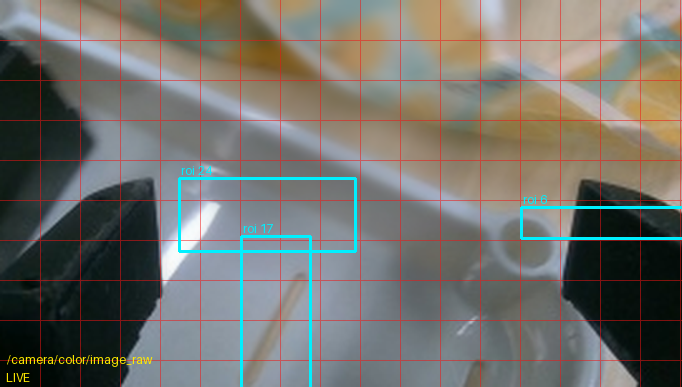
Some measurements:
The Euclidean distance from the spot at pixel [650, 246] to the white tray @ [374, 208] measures eight centimetres.
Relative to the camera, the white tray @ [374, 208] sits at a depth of fifteen centimetres.
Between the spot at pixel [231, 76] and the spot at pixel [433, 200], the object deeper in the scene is the spot at pixel [231, 76].
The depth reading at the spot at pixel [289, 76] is nineteen centimetres.
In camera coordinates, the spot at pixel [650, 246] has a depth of eight centimetres.
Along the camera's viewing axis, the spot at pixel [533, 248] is thirteen centimetres out.
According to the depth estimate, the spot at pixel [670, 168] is eighteen centimetres from the camera.
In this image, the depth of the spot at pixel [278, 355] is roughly sixteen centimetres.
